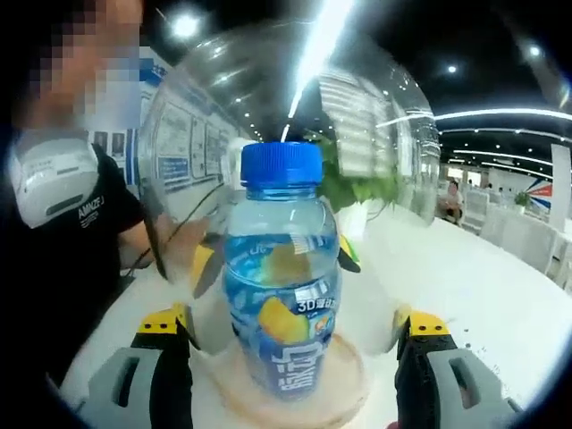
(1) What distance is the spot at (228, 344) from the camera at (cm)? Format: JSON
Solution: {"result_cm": 19.9}
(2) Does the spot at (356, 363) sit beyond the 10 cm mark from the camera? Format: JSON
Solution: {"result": true}
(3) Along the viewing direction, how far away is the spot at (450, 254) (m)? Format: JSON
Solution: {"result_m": 0.436}
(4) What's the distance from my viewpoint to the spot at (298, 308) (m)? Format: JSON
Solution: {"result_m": 0.078}
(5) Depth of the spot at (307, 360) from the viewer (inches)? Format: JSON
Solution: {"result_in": 3.7}
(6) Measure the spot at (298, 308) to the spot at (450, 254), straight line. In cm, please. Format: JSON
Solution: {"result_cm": 61.1}
